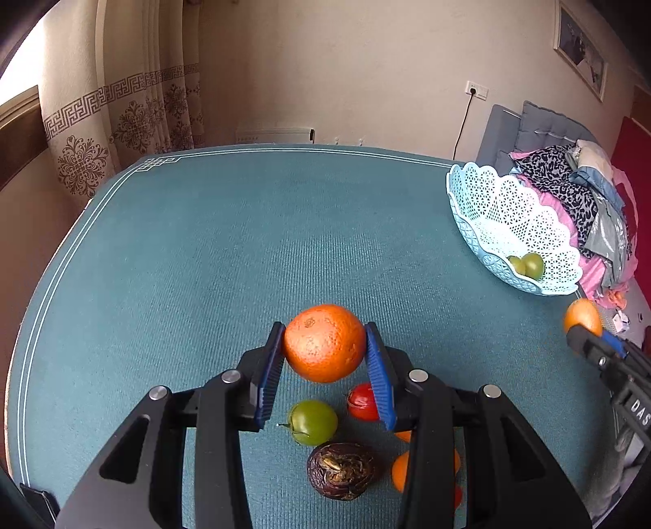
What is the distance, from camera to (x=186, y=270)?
8.11 inches

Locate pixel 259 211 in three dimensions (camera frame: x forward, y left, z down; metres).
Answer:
(0.271, 0.071, -0.061)

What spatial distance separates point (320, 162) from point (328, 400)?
33.7 centimetres

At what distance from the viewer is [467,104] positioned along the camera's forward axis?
111.3 cm

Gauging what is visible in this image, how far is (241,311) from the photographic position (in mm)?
189

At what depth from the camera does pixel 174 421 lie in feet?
0.194

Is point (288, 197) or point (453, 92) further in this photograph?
point (453, 92)

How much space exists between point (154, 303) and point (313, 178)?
254mm

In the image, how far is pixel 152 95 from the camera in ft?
1.643

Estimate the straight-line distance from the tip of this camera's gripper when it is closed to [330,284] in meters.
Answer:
0.087

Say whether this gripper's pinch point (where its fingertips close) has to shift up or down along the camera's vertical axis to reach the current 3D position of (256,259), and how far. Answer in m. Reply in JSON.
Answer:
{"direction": "up", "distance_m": 0.041}

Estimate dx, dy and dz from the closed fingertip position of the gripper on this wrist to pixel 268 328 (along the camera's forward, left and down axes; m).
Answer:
(0.052, 0.041, 0.012)

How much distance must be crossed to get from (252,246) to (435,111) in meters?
1.485

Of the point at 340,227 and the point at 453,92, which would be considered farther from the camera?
the point at 453,92

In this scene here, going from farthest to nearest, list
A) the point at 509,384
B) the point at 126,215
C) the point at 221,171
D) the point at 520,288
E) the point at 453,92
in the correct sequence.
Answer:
the point at 453,92, the point at 221,171, the point at 126,215, the point at 520,288, the point at 509,384

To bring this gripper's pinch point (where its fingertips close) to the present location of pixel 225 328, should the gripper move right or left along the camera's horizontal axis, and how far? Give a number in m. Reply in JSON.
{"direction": "left", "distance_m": 0.074}

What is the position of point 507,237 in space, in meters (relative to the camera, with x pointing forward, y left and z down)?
(0.279, -0.260, -0.041)

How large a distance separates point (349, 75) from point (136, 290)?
4.364ft

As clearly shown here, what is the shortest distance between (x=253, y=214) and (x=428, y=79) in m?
1.407

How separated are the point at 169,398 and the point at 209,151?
43.6 centimetres

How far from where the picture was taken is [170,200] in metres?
0.272

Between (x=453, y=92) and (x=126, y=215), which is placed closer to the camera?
(x=126, y=215)

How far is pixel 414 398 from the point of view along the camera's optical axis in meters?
0.069

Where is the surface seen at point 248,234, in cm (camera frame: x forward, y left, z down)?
(24.5, 7.6, -3.3)

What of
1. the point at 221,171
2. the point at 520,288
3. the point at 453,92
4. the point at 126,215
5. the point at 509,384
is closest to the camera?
the point at 509,384

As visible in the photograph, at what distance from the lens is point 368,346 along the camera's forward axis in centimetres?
10.9

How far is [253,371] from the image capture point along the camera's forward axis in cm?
8.2
